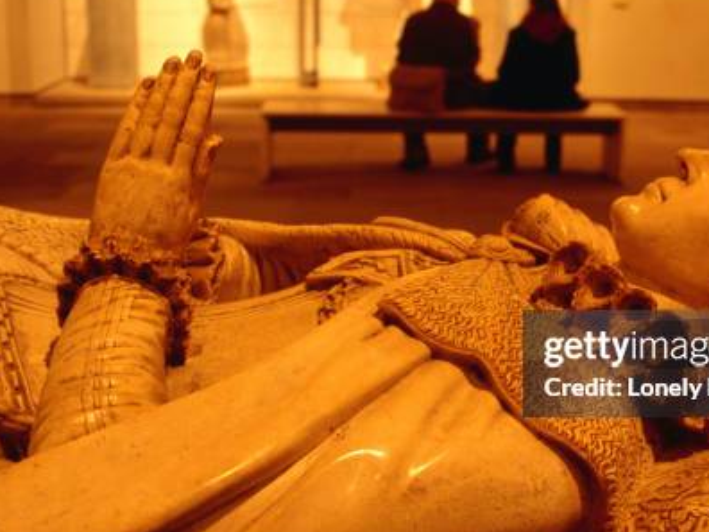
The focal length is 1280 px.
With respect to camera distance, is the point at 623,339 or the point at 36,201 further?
the point at 36,201

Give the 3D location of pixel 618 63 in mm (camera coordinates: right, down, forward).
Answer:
(2737, -2098, 13158)

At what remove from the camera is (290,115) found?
879 centimetres

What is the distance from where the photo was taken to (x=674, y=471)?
2.29 metres

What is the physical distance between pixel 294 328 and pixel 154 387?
0.45 meters

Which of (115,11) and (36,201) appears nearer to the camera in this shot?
(36,201)

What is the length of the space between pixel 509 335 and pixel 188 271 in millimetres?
928

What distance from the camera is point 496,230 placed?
23.6 ft

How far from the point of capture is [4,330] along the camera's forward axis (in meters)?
2.54

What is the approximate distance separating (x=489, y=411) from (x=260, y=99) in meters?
10.9

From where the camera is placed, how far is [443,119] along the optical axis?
867cm

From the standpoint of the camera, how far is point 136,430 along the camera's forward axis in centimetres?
206

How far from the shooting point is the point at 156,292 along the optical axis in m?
2.52

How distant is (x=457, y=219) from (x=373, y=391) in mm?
5359

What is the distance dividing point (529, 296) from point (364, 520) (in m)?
0.64

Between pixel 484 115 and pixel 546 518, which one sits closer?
pixel 546 518

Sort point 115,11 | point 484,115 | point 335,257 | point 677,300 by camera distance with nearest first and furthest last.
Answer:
1. point 677,300
2. point 335,257
3. point 484,115
4. point 115,11

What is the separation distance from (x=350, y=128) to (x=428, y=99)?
0.57 metres

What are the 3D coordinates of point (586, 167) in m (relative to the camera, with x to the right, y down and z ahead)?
(1.75, -0.74, 9.58)

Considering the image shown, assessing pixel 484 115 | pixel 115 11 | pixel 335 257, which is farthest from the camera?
pixel 115 11

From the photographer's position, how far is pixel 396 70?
29.2ft

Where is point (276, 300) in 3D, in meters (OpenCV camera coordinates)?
(-0.17, 0.07, 2.81)

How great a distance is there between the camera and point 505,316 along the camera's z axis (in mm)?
2268
